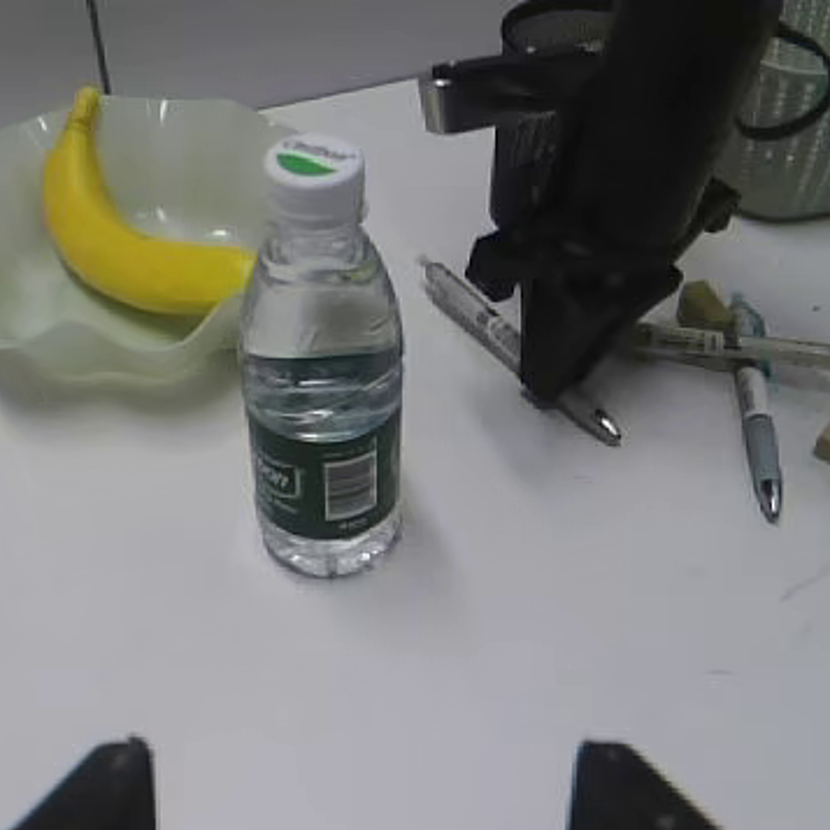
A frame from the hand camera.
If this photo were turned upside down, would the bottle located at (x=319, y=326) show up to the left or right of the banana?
left

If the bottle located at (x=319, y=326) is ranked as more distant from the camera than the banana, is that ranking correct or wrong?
wrong

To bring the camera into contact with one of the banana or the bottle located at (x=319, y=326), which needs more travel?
the banana

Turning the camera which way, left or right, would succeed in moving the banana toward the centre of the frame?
left

